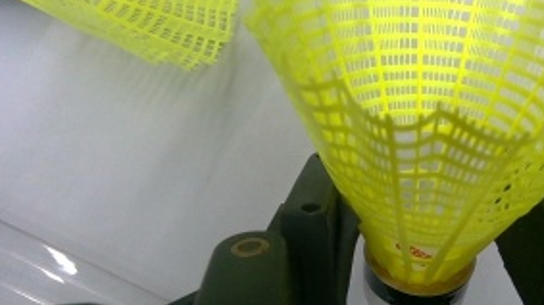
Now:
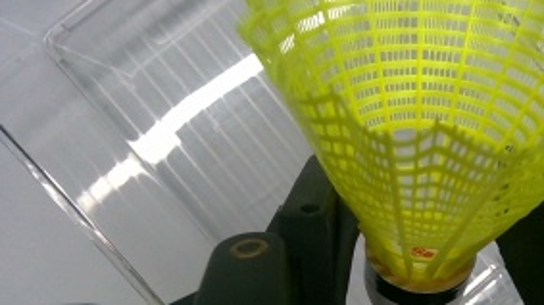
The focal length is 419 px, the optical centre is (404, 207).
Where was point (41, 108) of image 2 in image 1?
out of view
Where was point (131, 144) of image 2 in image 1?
out of view
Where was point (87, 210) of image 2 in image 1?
out of view
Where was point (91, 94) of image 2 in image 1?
out of view
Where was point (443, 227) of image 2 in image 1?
moved
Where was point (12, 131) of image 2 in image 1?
out of view
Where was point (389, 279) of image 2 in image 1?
on the gripper
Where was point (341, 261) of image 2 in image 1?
on the gripper
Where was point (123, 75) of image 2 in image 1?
out of view
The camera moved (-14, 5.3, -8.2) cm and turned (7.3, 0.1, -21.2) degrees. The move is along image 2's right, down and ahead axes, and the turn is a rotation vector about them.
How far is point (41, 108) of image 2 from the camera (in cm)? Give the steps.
In image 1: out of view, so can't triangulate
Depth ≈ 20.0 cm
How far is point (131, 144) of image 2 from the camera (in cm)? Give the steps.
In image 1: out of view, so can't triangulate
Depth ≈ 20.4 cm
